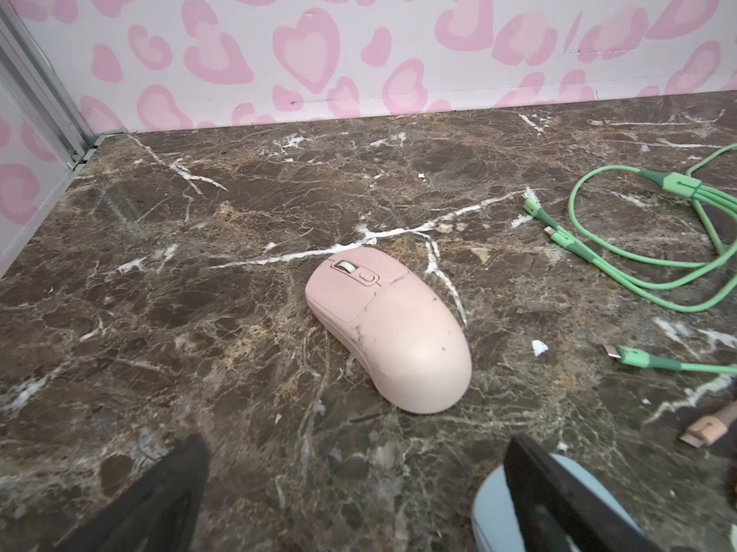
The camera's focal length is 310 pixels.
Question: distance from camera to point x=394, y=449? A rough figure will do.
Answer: It's 16 centimeters away.

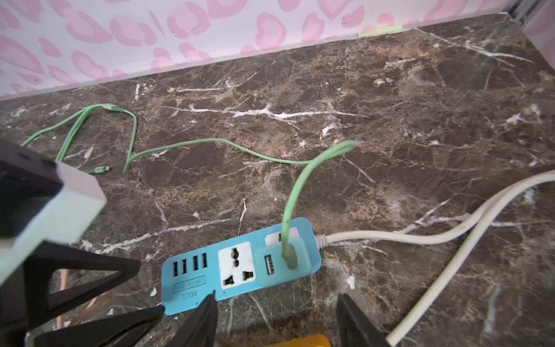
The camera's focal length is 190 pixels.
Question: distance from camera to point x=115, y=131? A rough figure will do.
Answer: It's 33 centimeters away.

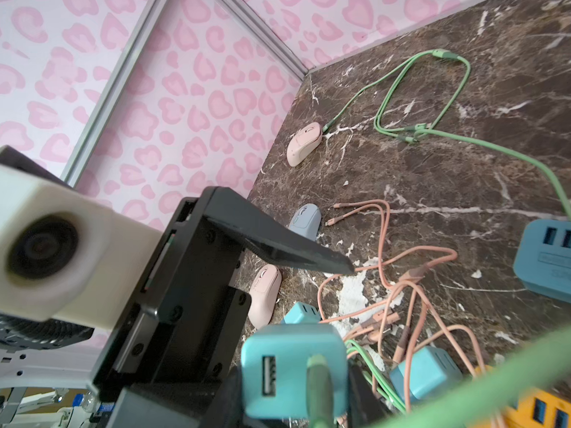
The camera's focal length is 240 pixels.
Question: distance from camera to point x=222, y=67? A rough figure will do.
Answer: It's 69 centimeters away.

